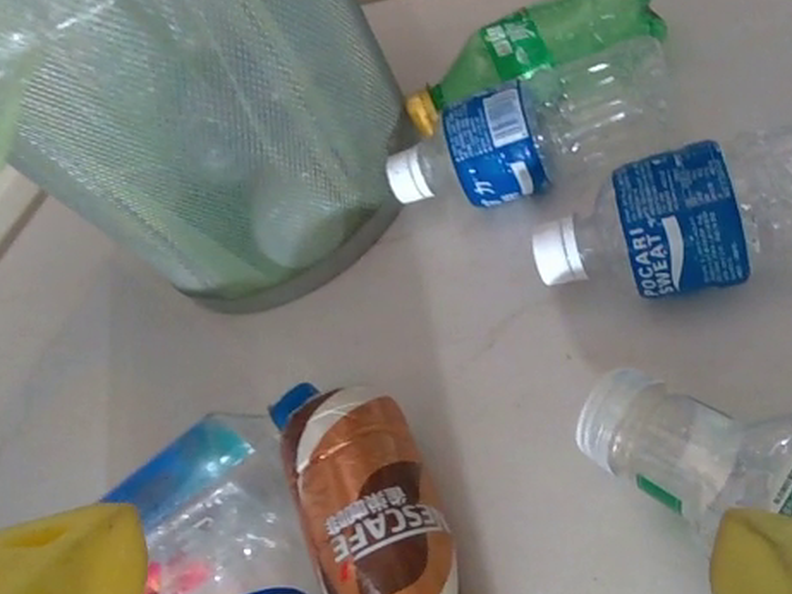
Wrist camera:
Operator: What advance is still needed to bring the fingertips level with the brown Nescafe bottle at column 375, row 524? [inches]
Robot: I'd say 4.8 inches.
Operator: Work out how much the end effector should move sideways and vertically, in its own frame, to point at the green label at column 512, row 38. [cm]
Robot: It's 5.0 centimeters right and 3.2 centimeters up.
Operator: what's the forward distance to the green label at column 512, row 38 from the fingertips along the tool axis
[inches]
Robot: The green label at column 512, row 38: 14.0 inches.
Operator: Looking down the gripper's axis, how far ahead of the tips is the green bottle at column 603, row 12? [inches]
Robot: About 13.8 inches.
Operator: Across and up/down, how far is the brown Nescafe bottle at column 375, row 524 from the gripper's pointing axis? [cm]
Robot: Shift 1.9 centimeters left and 12.0 centimeters down.
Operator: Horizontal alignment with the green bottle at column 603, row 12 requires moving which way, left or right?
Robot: Going by the photo, right.
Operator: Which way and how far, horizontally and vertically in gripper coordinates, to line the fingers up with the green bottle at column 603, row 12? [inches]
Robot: It's 4.0 inches right and 1.8 inches up.
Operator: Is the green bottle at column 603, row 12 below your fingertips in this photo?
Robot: No.
